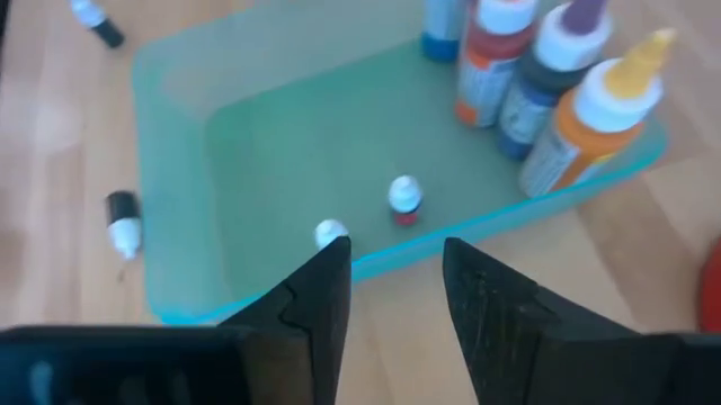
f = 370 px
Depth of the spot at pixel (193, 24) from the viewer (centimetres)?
33.6 cm

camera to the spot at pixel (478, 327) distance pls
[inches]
3.2 in

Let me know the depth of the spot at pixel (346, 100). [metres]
0.279 m

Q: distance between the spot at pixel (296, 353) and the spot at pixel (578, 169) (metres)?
0.174 m

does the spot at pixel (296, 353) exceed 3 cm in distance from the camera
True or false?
true

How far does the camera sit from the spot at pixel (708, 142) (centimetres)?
22.9 cm

